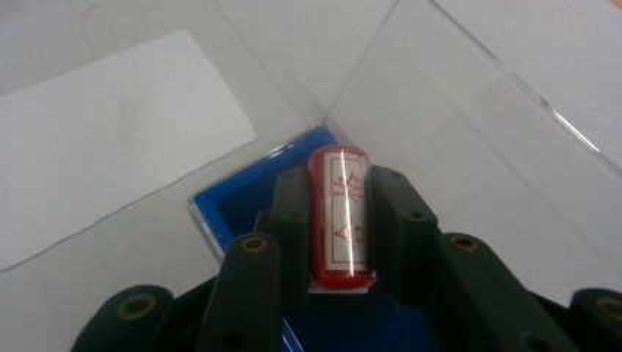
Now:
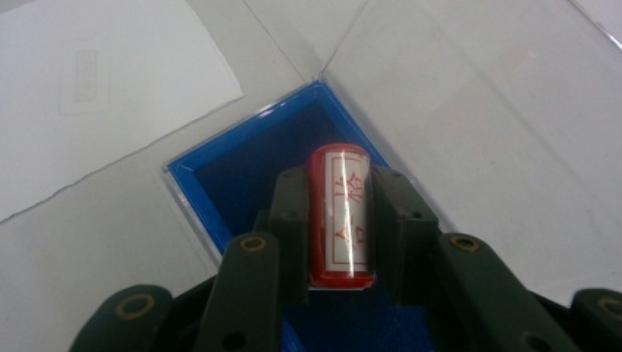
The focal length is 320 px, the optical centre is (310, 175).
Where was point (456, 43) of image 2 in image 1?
[441, 92]
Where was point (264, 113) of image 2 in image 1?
[275, 154]
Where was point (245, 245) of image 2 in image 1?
on the gripper
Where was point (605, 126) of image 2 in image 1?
[576, 163]
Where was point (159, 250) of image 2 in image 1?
[183, 270]
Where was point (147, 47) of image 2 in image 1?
[177, 99]
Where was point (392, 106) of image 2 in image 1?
[385, 146]
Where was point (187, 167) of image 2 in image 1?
[209, 199]
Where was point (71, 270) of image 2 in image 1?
[108, 287]
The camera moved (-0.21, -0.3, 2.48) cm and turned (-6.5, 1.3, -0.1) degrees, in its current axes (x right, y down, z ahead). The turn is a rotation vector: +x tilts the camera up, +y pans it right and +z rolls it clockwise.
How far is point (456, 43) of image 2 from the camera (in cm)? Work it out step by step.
In image 1: (441, 92)
Lens distortion: small
Without the rotation = (441, 92) rotated by (6.5, -1.3, 0.1) degrees = (437, 53)
Disparity in x = 437 - 456 = -19 px
Pixels from centre = 437 - 310 = 127 px
Depth = (focal length × move right - pixels from centre × move ahead) / disparity = (320 × (-0.21) - 127 × 2.48) / (-19) = (-67.2 - 314.96) / (-19) = -382.16 / (-19) = 20.1 cm
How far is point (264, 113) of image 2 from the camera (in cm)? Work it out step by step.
In image 1: (275, 154)
Lens distortion: small
Without the rotation = (275, 154) rotated by (6.5, -1.3, 0.1) degrees = (267, 117)
Disparity in y = 117 - 113 = 4 px, too small to triangulate
Depth by eye ≈ 14.7 cm
